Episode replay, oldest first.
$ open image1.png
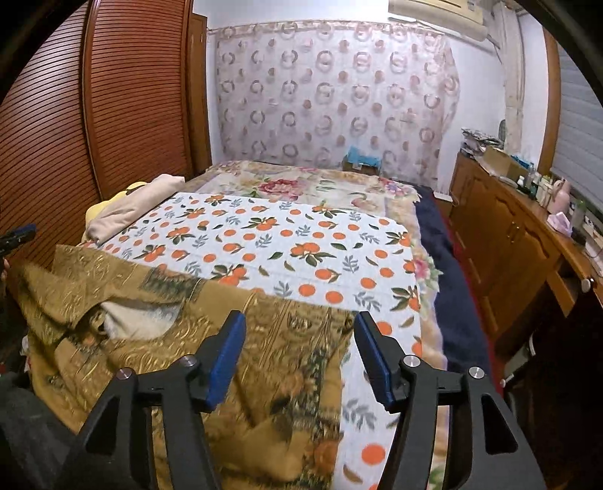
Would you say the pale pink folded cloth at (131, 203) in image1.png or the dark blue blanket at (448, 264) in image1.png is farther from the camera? dark blue blanket
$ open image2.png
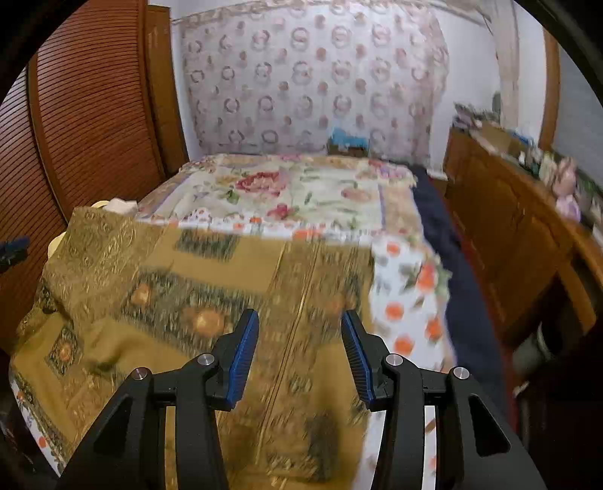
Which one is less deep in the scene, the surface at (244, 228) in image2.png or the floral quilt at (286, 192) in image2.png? surface at (244, 228) in image2.png
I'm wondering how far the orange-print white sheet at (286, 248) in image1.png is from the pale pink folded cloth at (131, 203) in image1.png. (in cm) 39.4
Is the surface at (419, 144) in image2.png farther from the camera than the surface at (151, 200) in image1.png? yes
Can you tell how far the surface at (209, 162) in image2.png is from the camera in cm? 128.5
